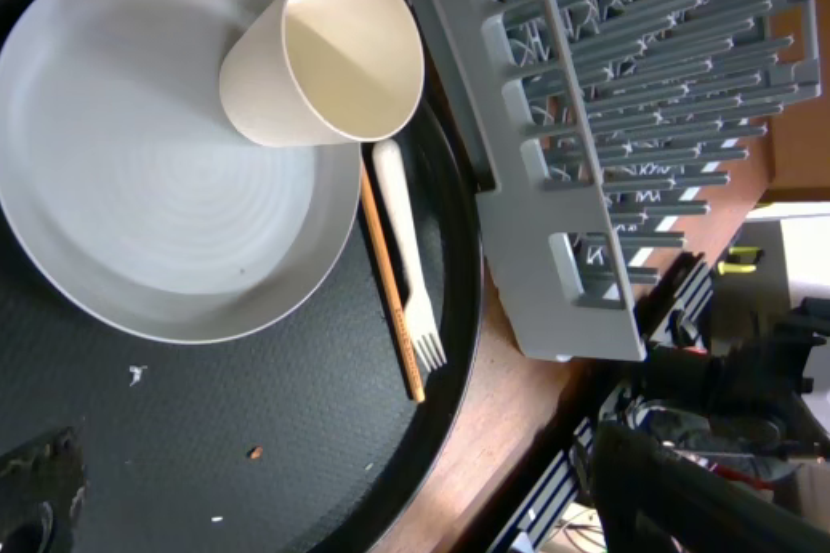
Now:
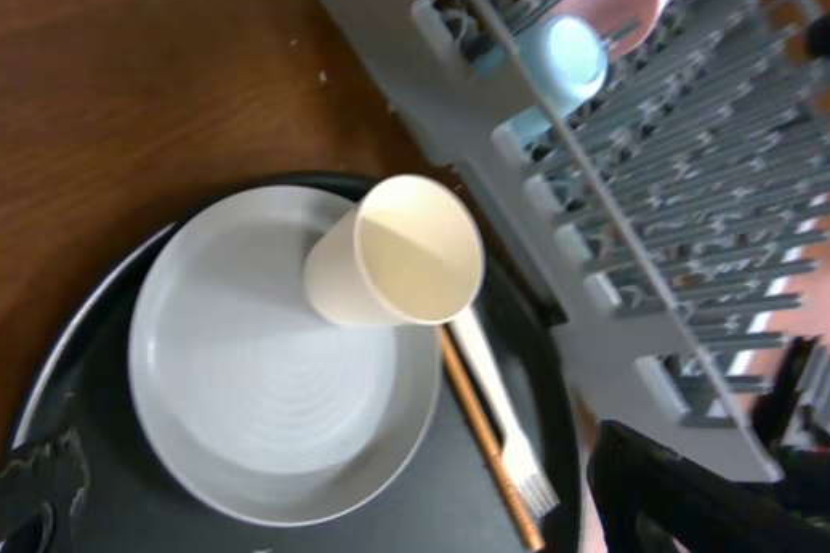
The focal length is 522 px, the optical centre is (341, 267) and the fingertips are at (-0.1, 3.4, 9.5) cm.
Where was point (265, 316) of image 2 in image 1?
[168, 117]
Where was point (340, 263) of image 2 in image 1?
[264, 56]
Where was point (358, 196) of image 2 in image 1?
out of view
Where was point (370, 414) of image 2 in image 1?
[277, 245]
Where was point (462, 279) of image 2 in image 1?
[399, 101]
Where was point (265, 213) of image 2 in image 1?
out of view
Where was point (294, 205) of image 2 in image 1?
out of view
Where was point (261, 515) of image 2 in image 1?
[142, 329]
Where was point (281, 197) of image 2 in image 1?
out of view
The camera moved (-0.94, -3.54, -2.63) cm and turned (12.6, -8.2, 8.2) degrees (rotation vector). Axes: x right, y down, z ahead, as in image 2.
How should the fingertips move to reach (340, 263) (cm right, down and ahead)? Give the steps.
In image 1: (264, 56)
Lens distortion: small
Without the rotation = (264, 56) rotated by (-12.6, 8.2, -8.2) degrees = (322, 189)
Shift in y = 189 - 263 = -74 px
Pixels from centre = 189 - 267 = -78 px
Depth = (focal length × move down - pixels from centre × move ahead) / shift = (522 × (-3.54) - (-78) × (-2.63)) / (-74) = (-1847.88 - 205.14) / (-74) = -2053.02 / (-74) = 27.7 cm
Right of the camera = (x - centre x) × depth / focal length = (340 - 341) × 27.7 / 522 = -0.1 cm
Down from the camera = (y - centre y) × depth / focal length = (263 - 267) × 27.7 / 522 = -0.2 cm
Offset = (right, down, depth) - fingertips = (-0.1, -0.2, 27.7) - (-0.1, 3.4, 9.5) = (0.0, -3.6, 18.2) cm
Between the fingers? no
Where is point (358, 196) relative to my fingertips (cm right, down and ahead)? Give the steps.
In image 1: out of view, so can't triangulate
Estimated depth ≈ 34.2 cm
Right of the camera = (x - centre x) × depth / focal length = (358 - 341) × 34.2 / 522 = 1.1 cm
Down from the camera = (y - centre y) × depth / focal length = (196 - 267) × 34.2 / 522 = -4.7 cm
Offset = (right, down, depth) - fingertips = (1.1, -4.7, 34.2) - (-0.1, 3.4, 9.5) = (1.2, -8.1, 24.7) cm
Between the fingers? no
